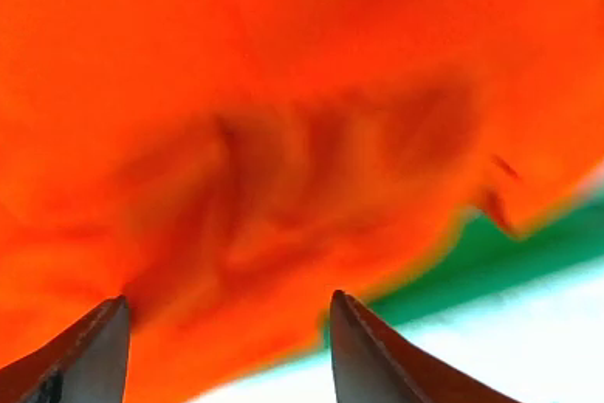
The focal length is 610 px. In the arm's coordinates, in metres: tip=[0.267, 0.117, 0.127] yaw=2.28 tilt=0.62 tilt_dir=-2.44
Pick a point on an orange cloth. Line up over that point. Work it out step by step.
Orange cloth: pixel (222, 93)
Going straight down, the gripper lands at: (227, 281)
Error right in the picture ≈ -0.001 m
Error up in the picture ≈ 0.051 m
Picture right, in the arm's axes = (cos(yaw), sin(yaw)) = (cos(2.28), sin(2.28)) = (-0.651, 0.759)
Picture up, in the arm's axes = (-sin(yaw), cos(yaw)) = (-0.759, -0.651)
Move = error right × picture right + error up × picture up = -0.001 × (-0.651, 0.759) + 0.051 × (-0.759, -0.651) = (-0.038, -0.034) m
Goal = tip + move = (0.267, 0.117) + (-0.038, -0.034) = (0.229, 0.083) m
Length of the move = √((-0.038)² + (-0.034)²) = 0.051 m
Lined up before moving (within 0.02 m)? 0.051 ≥ 0.02, so no
